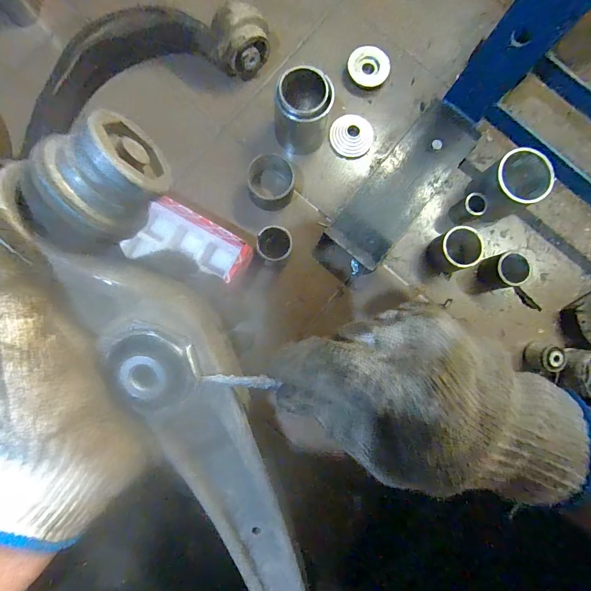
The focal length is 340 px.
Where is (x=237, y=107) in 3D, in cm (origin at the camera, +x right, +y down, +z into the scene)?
(-10.4, -33.8, 61.7)

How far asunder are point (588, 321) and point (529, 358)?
0.14m

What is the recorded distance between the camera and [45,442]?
0.461ft

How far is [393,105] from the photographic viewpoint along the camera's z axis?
0.64m

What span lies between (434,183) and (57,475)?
0.61 meters

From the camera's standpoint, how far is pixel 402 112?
0.64 metres

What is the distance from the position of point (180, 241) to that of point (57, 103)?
0.954 ft

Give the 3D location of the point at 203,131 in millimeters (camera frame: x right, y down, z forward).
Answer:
(-165, -293, 612)

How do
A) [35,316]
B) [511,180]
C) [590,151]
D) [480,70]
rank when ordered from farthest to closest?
[590,151] > [511,180] > [480,70] > [35,316]

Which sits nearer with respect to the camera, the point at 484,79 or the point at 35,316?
the point at 35,316

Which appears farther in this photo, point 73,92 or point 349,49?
point 349,49

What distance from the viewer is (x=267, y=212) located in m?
0.59

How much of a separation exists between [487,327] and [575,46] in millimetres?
635

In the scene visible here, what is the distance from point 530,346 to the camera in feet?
1.98

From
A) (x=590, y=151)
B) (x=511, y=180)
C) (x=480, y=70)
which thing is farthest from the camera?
(x=590, y=151)

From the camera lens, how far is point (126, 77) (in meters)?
0.58

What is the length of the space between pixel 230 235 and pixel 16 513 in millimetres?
393

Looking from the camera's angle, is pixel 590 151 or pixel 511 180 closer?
pixel 511 180

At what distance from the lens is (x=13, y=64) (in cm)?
62.5

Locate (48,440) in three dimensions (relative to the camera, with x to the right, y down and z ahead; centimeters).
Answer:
(-10.1, 5.9, 14.1)

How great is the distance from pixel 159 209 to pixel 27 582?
459 mm

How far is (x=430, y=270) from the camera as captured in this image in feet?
2.02

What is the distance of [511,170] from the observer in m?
0.58
